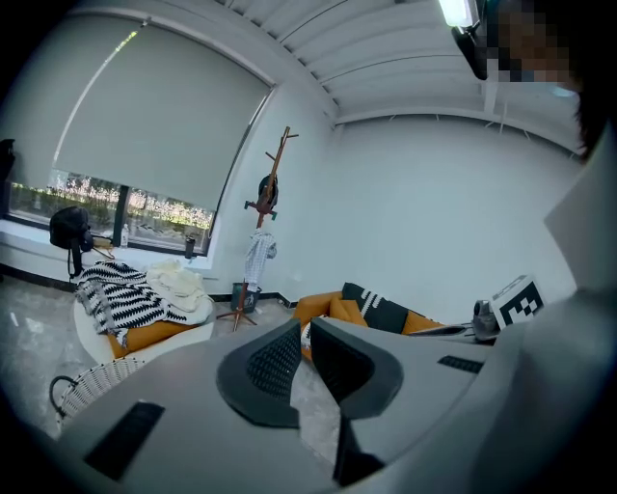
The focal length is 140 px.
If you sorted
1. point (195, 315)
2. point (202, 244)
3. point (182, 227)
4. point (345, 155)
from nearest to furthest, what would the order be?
1. point (195, 315)
2. point (182, 227)
3. point (202, 244)
4. point (345, 155)

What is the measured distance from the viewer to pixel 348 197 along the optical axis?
1617 mm

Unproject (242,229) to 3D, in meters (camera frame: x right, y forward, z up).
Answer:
(-0.610, 1.378, 0.181)

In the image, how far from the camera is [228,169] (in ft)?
4.186

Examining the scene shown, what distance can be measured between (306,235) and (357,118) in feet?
5.987

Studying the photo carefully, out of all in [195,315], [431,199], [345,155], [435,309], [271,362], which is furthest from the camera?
[345,155]

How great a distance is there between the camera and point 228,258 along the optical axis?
1.353 meters

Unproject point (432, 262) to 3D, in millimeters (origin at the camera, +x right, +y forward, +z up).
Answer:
(1129, 1039, -137)

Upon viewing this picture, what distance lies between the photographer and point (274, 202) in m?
1.025

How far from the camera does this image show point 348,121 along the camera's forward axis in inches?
65.70

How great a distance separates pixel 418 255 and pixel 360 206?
77.7cm

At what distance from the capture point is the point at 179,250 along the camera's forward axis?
122.4cm

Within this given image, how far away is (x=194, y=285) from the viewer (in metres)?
0.857

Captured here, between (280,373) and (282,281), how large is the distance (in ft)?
6.406

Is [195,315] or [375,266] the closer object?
[195,315]

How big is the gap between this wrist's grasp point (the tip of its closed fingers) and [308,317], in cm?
99.7

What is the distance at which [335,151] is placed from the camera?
1818 mm

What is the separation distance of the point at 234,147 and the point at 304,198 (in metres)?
1.002

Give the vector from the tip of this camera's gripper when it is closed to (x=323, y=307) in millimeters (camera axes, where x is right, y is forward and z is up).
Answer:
(146, 995, -423)

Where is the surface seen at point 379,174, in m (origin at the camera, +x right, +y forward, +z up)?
(0.839, 1.422, 0.818)

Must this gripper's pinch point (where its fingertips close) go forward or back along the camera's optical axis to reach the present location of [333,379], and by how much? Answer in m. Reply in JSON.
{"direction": "back", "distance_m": 0.035}

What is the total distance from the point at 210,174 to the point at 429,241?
6.956ft

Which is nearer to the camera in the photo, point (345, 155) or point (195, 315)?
point (195, 315)

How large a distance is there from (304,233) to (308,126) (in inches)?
54.65

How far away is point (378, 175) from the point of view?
4.680 ft

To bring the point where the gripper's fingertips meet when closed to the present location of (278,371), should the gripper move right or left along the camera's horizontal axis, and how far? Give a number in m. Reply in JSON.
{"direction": "left", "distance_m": 0.024}

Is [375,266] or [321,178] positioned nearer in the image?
[375,266]
